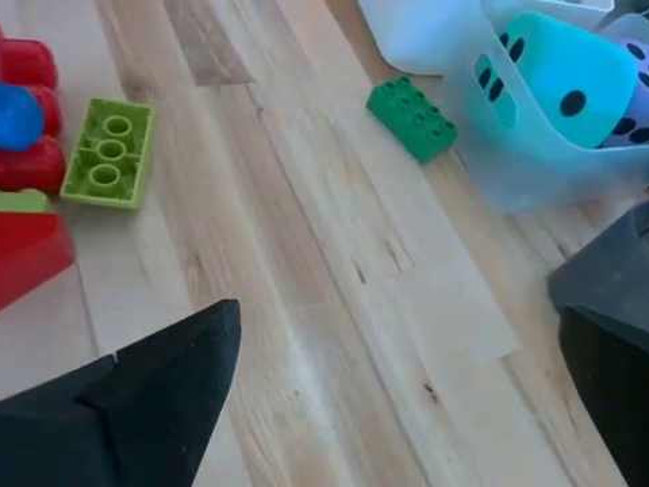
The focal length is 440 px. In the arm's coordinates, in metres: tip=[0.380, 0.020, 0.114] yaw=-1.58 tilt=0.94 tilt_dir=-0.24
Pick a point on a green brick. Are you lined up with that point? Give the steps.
Green brick: at (402, 107)
Going straight down, the gripper lands at: (305, 412)
Offset right in the picture ~ 0.050 m
Offset up in the picture ~ 0.203 m
Picture right, in the arm's axes = (cos(yaw), sin(yaw)) = (cos(-1.58), sin(-1.58)) = (-0.009, -1.000)
Picture up, in the arm's axes = (-sin(yaw), cos(yaw)) = (1.000, -0.009)
Move = offset right * picture right + offset up * picture up = 0.050 * (-0.009, -1.000) + 0.203 * (1.000, -0.009) = (0.203, -0.052) m
Target = tip + move = (0.380, 0.020) + (0.203, -0.052) = (0.583, -0.032) m
Length of the move = sqrt(0.203**2 + (-0.052)**2) = 0.210 m
Lined up (within 0.02 m)? 0.210 >= 0.02, so no
